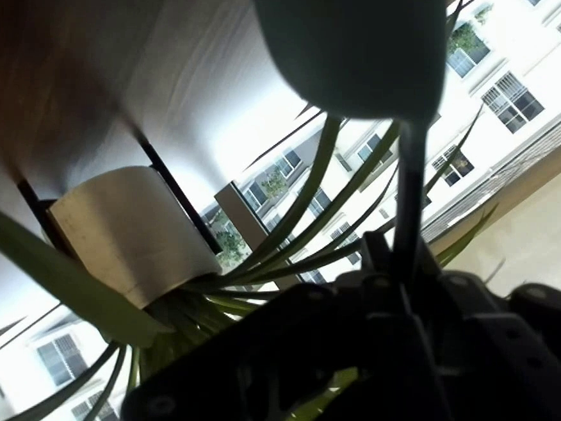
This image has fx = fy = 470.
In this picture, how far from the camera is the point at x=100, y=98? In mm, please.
323 mm.
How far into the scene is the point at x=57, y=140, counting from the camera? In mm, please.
334 mm.
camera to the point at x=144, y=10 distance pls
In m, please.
0.280 m.
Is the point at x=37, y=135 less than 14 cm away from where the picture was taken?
Nope.
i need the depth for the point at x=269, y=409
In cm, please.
10.3 cm.
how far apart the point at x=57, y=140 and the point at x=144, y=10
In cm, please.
11.5 cm.
